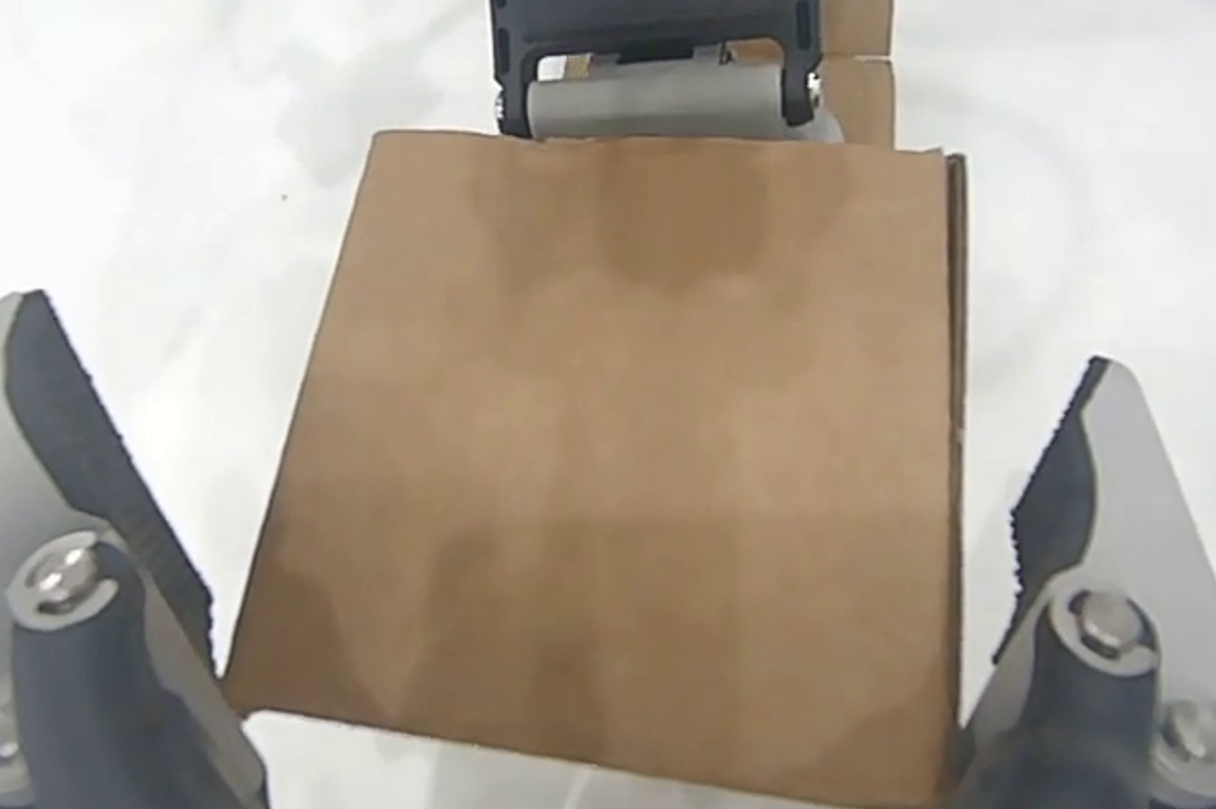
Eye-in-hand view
is the brown cardboard carton at (623, 544) over 0.04 m wide
Format: JSON
Answer: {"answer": true}
